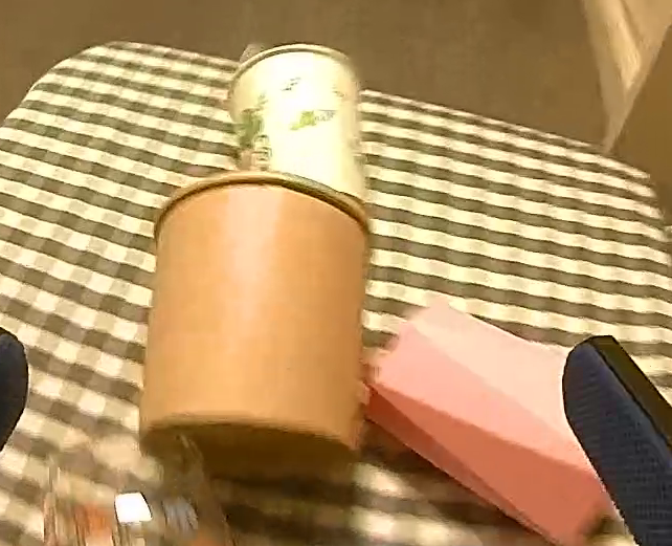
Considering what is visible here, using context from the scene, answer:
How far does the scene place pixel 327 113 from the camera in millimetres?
283

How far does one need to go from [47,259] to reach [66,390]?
70mm

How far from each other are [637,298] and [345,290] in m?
0.182

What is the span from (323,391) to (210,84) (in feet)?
0.802

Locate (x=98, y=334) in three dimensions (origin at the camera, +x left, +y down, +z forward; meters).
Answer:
(0.100, 0.029, 0.262)

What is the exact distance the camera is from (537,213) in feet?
1.123

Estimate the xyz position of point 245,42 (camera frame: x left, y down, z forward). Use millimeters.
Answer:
(187, -474, 1268)

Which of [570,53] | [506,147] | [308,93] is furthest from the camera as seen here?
[570,53]

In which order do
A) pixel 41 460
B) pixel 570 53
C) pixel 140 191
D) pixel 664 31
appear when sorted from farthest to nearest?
1. pixel 570 53
2. pixel 664 31
3. pixel 140 191
4. pixel 41 460

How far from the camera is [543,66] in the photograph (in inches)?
54.29

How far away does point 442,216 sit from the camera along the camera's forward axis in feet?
1.091

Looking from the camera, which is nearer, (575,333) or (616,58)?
(575,333)

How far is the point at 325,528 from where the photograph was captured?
8.96 inches

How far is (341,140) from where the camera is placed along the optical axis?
0.280 metres

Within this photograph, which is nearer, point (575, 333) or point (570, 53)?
point (575, 333)

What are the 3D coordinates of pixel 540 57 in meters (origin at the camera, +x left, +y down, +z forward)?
(-0.487, -0.487, 1.399)

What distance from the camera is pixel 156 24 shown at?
126.5cm

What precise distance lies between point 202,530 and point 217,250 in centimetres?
8.9

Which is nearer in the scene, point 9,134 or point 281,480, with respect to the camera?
point 281,480

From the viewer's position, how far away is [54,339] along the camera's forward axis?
0.257 meters

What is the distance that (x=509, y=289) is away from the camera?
308 millimetres

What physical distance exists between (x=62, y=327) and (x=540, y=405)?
0.193 metres

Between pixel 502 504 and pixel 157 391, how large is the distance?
0.122 metres
